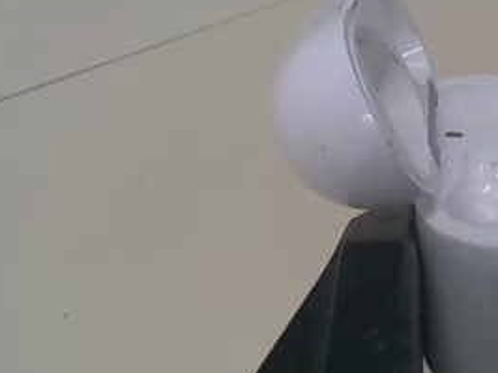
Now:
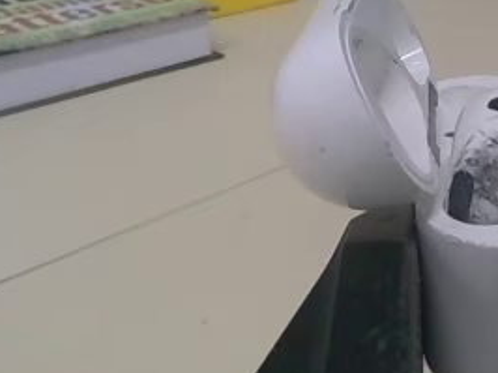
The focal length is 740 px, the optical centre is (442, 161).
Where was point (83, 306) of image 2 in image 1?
[238, 63]
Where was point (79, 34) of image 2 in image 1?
out of view
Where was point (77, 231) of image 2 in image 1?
[221, 8]
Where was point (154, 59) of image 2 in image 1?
out of view
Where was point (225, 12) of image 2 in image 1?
out of view
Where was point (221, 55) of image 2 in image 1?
out of view
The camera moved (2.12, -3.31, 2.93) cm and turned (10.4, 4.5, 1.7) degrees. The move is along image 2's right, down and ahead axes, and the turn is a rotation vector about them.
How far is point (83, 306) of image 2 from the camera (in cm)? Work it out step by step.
In image 1: (238, 63)
Lens distortion: small
Without the rotation = (238, 63) rotated by (-10.4, -4.5, -1.7) degrees = (175, 204)
Parallax in y = 204 - 306 = -102 px
Pixels from centre = 204 - 161 = 43 px
Depth = (focal length * move down - pixels from centre * move ahead) / parallax = (740 * (-3.31) - 43 * 2.93) / (-102) = (-2449.4 - 125.99) / (-102) = -2575.39 / (-102) = 25.2 cm
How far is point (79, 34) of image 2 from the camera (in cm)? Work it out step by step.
In image 1: out of view, so can't triangulate
Estimated depth: about 41.1 cm
